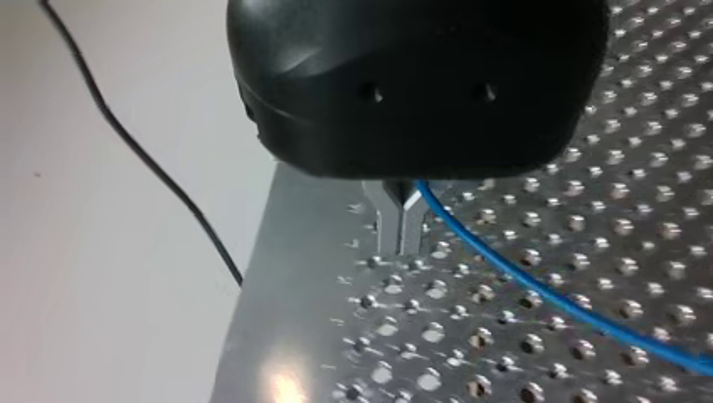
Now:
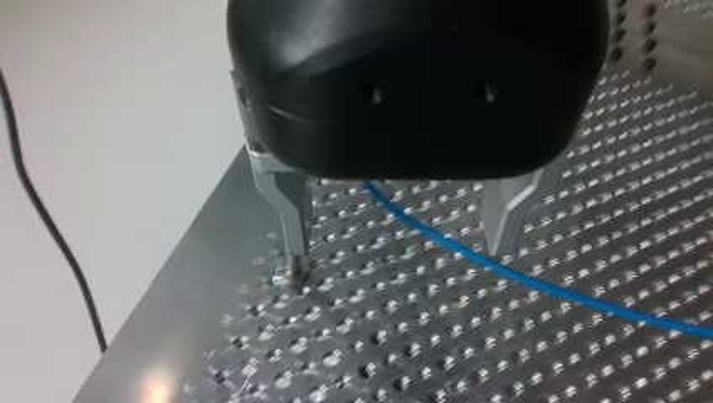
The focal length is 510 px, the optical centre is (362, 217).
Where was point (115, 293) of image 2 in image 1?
[231, 221]
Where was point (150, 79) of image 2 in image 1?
[196, 18]
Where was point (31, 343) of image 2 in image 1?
[166, 289]
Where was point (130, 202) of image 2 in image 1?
[217, 134]
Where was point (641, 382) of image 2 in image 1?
out of view
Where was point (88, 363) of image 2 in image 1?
[227, 294]
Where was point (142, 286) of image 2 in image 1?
[255, 208]
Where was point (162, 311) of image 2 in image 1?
[285, 222]
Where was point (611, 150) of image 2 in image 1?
out of view
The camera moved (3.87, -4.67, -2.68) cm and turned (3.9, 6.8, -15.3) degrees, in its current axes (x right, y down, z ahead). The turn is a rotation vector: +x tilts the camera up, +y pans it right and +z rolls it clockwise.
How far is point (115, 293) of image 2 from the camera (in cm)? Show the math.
In image 1: (231, 221)
Lens distortion: small
Without the rotation = (231, 221) rotated by (-3.9, -6.8, 15.3) degrees = (164, 212)
Shift in y = 212 - 293 = -81 px
Pixels from centre = 212 - 217 = -5 px
Depth = (focal length × move down - pixels from centre × move ahead) / shift = (510 × (-4.67) - (-5) × (-2.68)) / (-81) = (-2381.7 - 13.4) / (-81) = -2395.1 / (-81) = 29.6 cm
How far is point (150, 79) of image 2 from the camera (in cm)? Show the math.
In image 1: (196, 18)
Lens distortion: small
Without the rotation = (196, 18) rotated by (-3.9, -6.8, 15.3) degrees = (188, 5)
Shift in y = 5 - 79 = -74 px
Pixels from centre = 5 - 217 = -212 px
Depth = (focal length × move down - pixels from centre × move ahead) / shift = (510 × (-4.67) - (-212) × (-2.68)) / (-74) = (-2381.7 - 568.16) / (-74) = -2949.86 / (-74) = 39.9 cm
